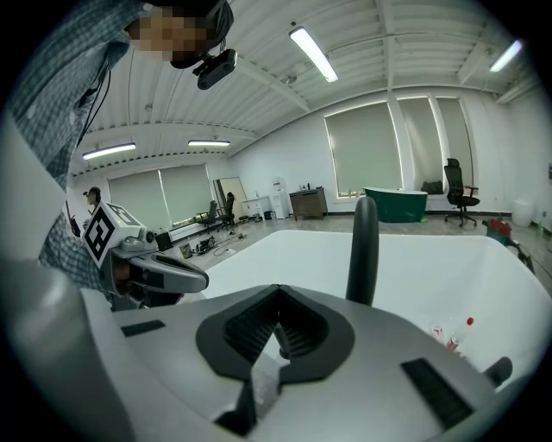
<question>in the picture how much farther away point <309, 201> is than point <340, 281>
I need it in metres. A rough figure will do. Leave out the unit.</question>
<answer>2.4</answer>
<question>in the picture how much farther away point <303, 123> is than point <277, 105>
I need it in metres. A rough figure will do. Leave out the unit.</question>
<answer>0.5</answer>
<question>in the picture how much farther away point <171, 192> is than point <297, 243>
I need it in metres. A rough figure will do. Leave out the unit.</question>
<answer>2.7</answer>
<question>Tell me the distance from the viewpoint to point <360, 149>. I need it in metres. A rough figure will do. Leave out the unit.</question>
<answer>2.5</answer>
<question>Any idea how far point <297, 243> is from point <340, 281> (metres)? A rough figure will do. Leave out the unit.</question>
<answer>0.4</answer>
